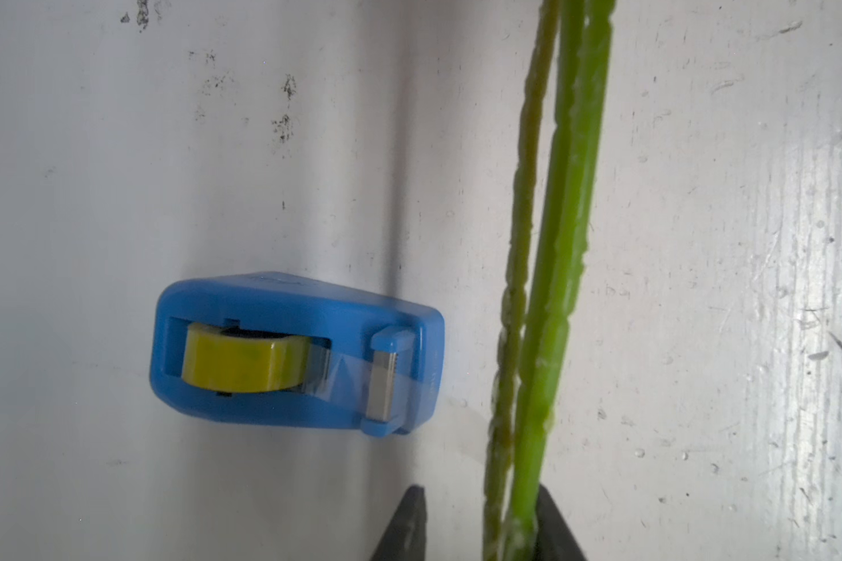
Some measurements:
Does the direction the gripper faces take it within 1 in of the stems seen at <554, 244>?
no

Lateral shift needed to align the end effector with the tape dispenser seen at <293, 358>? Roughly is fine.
left: 7 cm

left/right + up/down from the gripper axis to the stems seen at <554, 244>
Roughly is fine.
right: 2 cm / up: 6 cm

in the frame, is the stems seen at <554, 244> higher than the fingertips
yes

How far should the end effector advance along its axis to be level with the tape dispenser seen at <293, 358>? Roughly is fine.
6 cm

